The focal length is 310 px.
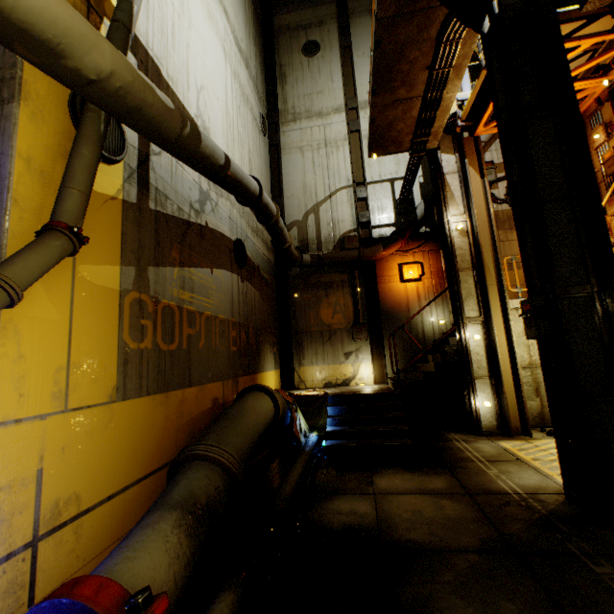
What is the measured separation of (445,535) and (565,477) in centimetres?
224

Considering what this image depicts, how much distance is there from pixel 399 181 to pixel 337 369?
7744mm

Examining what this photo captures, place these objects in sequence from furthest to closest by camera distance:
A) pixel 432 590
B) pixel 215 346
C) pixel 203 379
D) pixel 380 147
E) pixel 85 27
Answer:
1. pixel 380 147
2. pixel 215 346
3. pixel 203 379
4. pixel 432 590
5. pixel 85 27

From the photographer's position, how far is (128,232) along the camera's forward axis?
4195mm

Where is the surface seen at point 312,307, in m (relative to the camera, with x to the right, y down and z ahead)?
(0.21, 0.02, 11.95)

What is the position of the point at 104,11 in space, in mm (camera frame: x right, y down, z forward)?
(-2729, -3968, 4129)

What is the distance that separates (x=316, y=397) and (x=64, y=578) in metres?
6.96

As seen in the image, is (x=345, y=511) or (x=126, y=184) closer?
(x=126, y=184)

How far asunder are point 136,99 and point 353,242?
31.7 ft

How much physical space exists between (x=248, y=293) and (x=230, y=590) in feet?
22.5

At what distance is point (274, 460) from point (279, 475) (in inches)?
37.0

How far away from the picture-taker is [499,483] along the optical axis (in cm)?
526

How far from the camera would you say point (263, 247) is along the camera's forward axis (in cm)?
1083

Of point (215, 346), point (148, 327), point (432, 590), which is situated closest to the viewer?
point (432, 590)

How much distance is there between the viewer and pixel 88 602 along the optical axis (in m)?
2.00

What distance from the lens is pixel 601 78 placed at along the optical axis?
6973 millimetres

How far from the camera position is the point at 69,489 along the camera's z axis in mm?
3049

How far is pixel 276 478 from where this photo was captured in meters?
6.14

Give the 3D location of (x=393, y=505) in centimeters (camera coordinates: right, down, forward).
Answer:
(134, 307, 475)

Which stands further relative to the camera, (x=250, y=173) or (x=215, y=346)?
(x=250, y=173)

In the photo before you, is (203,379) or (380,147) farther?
(380,147)

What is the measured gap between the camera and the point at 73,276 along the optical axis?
10.8 ft

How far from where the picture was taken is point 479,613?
273 cm
